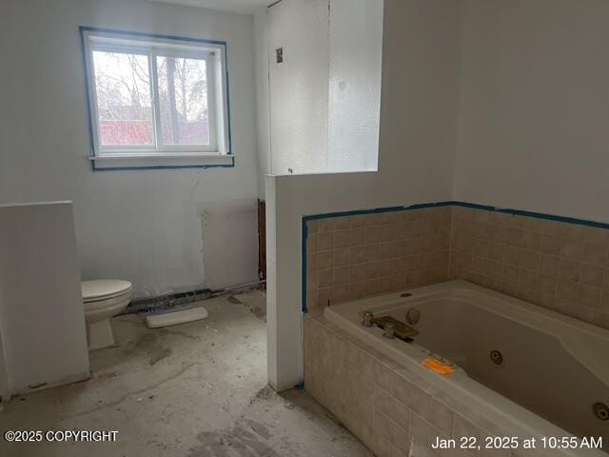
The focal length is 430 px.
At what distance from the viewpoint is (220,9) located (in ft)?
9.90

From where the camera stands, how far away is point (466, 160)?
2.30 m

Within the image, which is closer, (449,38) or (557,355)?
(557,355)

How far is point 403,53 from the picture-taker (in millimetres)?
2053

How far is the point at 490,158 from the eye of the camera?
2168mm

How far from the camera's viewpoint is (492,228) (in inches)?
85.9

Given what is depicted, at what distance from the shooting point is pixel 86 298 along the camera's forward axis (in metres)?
2.32

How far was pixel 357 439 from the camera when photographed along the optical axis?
173 centimetres

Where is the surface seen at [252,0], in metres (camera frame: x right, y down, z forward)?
(-0.34, -1.50, 2.82)

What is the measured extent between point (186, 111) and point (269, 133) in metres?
0.63

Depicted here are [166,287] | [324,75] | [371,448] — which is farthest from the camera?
[166,287]

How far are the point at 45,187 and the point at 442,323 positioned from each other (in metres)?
2.50

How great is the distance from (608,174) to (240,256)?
249cm

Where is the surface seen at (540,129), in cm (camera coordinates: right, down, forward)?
(105, -45, 192)

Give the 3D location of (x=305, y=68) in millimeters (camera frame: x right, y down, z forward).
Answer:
(9, -968, 2586)

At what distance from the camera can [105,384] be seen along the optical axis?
7.04ft

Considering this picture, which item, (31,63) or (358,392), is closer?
(358,392)

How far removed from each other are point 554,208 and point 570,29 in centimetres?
73

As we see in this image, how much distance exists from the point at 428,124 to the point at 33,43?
7.65 feet

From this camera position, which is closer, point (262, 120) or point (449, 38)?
point (449, 38)

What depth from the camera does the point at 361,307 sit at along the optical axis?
6.52 ft

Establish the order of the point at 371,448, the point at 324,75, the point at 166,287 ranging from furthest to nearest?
the point at 166,287
the point at 324,75
the point at 371,448

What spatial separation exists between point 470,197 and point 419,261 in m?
0.44
